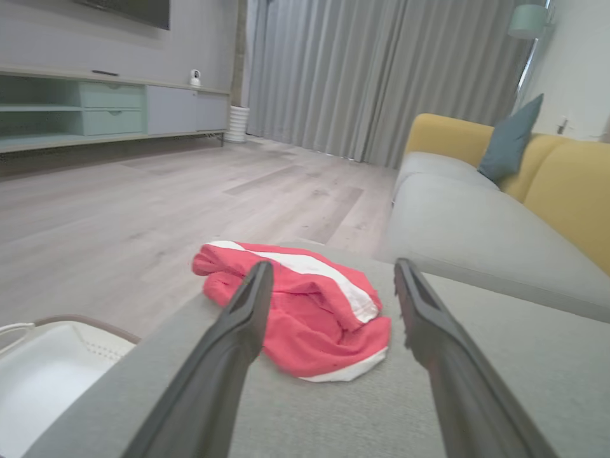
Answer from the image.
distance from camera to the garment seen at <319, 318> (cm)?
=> Around 32.4 cm.
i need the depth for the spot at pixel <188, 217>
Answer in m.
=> Estimated at 1.483 m.
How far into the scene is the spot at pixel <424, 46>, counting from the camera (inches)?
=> That's 128.1 in.
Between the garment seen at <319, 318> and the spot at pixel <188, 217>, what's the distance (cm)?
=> ~129.0 cm
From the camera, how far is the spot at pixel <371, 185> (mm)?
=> Approximately 2720 mm.
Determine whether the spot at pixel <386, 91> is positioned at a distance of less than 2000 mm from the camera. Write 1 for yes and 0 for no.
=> 0
